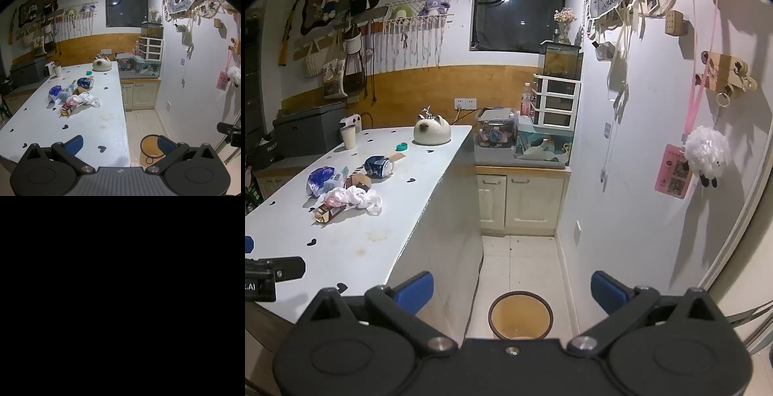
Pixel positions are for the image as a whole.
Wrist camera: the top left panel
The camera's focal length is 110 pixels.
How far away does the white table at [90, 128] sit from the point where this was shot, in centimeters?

42.7 centimeters

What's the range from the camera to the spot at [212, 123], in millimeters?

538 millimeters

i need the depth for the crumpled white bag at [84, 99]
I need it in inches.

20.2 inches

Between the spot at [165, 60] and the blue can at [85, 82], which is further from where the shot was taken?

The spot at [165, 60]

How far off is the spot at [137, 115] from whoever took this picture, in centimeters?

161.3 centimeters

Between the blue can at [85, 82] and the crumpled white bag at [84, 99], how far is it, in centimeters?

19.2 centimeters

